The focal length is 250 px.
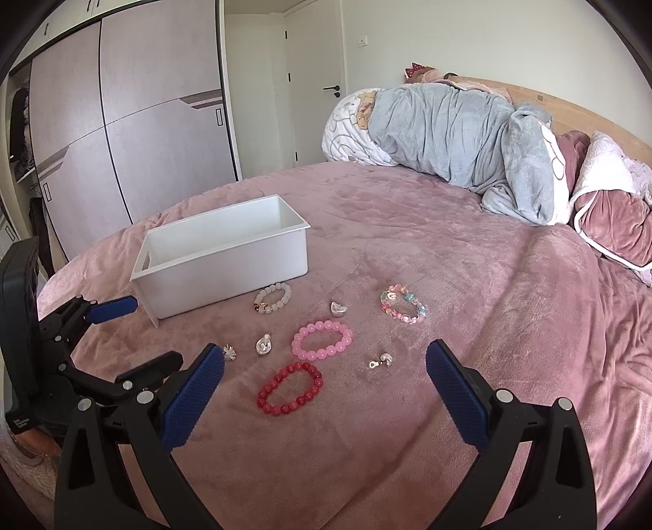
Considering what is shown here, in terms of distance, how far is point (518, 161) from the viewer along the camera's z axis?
0.510m

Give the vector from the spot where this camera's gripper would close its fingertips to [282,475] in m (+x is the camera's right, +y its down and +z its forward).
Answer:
(-0.041, 0.150, 0.040)

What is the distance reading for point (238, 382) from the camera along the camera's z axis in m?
0.265

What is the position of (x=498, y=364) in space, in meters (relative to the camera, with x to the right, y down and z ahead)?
(0.205, 0.111, 0.229)

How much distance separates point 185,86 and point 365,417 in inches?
81.11

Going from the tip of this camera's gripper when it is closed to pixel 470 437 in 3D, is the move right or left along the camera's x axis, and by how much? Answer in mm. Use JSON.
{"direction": "right", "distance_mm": 48}

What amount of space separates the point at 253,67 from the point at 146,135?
1394 mm

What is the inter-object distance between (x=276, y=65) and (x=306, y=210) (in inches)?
97.26

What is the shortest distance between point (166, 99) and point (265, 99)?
124.6 centimetres

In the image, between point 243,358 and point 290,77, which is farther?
point 290,77

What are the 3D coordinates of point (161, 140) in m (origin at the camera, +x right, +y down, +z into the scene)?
(-1.164, -0.928, 1.318)

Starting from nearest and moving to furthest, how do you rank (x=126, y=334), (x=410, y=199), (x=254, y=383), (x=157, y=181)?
1. (x=254, y=383)
2. (x=126, y=334)
3. (x=410, y=199)
4. (x=157, y=181)

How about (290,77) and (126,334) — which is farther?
(290,77)

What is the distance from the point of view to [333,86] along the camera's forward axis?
176.6 cm

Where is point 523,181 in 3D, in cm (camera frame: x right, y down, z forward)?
(56.1, -25.3, 50.9)

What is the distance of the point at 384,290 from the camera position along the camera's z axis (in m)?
0.381

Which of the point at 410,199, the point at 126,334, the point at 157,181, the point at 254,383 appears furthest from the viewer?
the point at 157,181

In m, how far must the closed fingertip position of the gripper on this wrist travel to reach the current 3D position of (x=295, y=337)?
0.200

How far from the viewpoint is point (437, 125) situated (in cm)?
77.2

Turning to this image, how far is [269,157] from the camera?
8.374 feet

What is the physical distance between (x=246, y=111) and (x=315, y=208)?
217.4 cm

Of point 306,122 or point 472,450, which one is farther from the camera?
point 306,122

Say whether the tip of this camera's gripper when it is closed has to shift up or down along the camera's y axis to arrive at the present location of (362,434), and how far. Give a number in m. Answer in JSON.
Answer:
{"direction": "down", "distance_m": 0.121}

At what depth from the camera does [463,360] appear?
26.2 centimetres

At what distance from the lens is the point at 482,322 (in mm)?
305

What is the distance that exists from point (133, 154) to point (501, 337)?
6.732 feet

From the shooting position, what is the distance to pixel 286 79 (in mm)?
2127
